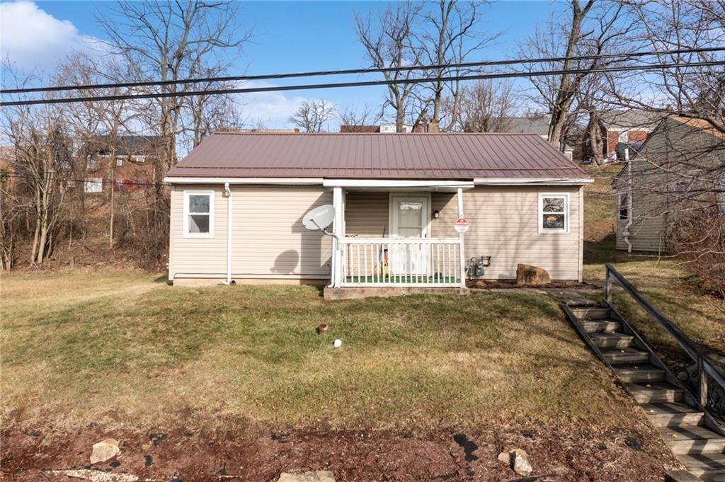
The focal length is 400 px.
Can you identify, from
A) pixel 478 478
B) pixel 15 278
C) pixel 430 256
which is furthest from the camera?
pixel 15 278

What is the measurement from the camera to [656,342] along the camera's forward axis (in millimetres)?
6777

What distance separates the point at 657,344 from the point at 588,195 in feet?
8.97

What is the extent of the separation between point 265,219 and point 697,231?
30.8 ft

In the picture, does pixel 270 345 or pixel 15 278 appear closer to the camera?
pixel 270 345

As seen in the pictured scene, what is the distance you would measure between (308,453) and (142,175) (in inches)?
837

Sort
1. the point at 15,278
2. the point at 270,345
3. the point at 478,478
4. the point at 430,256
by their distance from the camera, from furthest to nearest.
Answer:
the point at 15,278 > the point at 430,256 > the point at 270,345 > the point at 478,478

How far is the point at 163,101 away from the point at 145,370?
1830 cm

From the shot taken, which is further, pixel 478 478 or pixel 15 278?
pixel 15 278

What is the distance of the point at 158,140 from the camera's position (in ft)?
68.2

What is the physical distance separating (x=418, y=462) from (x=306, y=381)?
1.93m

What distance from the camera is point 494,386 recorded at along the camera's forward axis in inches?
208

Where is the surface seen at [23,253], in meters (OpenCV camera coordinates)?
(-15.38, 0.55, 18.28)

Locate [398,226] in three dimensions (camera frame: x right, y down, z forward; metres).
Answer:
(0.95, -0.37, 10.53)

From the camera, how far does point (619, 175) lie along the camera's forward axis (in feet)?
23.6

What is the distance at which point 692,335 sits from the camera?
6.91 meters

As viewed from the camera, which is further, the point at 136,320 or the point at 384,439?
the point at 136,320

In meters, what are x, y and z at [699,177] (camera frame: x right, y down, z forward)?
(4.40, -0.83, 5.26)

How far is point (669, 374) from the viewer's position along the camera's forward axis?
5.51 metres

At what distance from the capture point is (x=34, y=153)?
57.8 ft

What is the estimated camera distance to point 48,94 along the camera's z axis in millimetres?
17906

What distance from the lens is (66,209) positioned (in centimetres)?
1856

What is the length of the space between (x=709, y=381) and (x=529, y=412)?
9.69 feet
